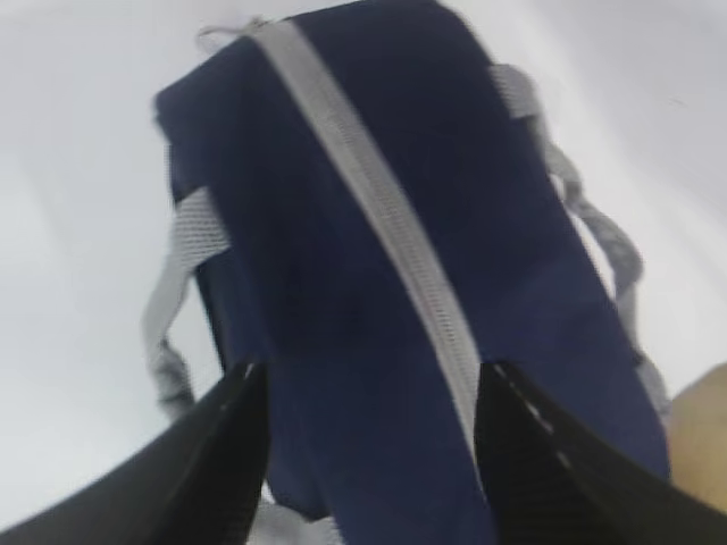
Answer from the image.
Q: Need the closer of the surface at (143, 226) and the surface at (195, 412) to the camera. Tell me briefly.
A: The surface at (195, 412) is the nearer one.
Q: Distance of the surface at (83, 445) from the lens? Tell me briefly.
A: It's about 355 mm away.
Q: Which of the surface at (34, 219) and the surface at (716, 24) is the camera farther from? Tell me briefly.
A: It's the surface at (716, 24).
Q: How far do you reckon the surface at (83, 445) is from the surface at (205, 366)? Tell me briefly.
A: approx 87 mm
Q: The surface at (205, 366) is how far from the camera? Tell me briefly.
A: Approximately 369 mm.
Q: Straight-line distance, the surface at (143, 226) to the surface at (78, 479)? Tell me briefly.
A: About 164 mm apart.
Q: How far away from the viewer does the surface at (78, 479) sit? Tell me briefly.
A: 351 mm from the camera.
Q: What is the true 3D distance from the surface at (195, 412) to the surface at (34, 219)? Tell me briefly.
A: Looks like 333 mm.
